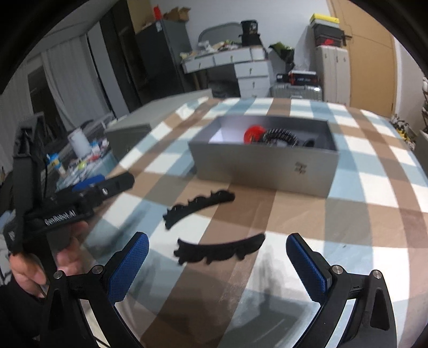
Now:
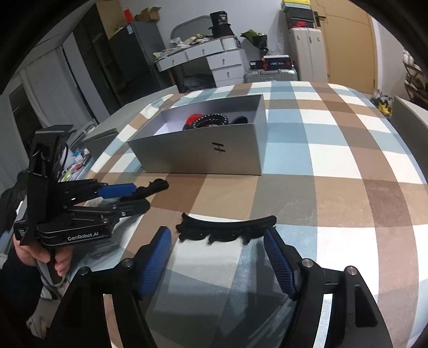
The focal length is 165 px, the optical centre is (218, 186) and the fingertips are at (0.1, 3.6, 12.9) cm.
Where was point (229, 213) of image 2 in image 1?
[305, 232]
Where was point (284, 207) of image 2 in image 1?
[349, 229]
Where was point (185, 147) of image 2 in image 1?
[260, 162]
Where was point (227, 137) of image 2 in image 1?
[312, 160]
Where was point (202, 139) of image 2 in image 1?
[284, 158]
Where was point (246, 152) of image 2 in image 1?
[323, 176]
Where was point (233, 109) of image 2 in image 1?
[298, 129]
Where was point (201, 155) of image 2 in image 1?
[276, 172]
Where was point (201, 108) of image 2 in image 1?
[262, 121]
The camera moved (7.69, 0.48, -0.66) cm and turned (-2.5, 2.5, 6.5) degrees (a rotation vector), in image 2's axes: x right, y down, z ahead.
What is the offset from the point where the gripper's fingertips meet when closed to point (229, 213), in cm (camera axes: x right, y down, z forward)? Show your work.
Match in image 1: (305, 232)
Lens distortion: too large to triangulate
Estimated depth ≈ 16.0 cm
Right of the camera = (x − centre x) × depth ÷ focal length = (229 − 218) × 16.0 ÷ 165 = 1.1 cm
Down from the camera = (y − centre y) × depth ÷ focal length = (213 − 186) × 16.0 ÷ 165 = 2.6 cm
Offset = (right, down, depth) − fingertips = (1.1, 2.6, 16.0) − (0.1, 3.6, 12.9) = (1.0, -1.0, 3.1) cm
Between the fingers? no
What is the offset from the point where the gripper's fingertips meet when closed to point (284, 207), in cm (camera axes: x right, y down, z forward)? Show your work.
Match in image 1: (349, 229)
Lens distortion: too large to triangulate
Estimated depth ≈ 14.7 cm
Right of the camera ≈ 6.2 cm
Down from the camera ≈ 2.0 cm
Offset = (right, down, depth) − fingertips = (6.2, 2.0, 14.7) − (0.1, 3.6, 12.9) = (6.1, -1.6, 1.8) cm
Between the fingers? no
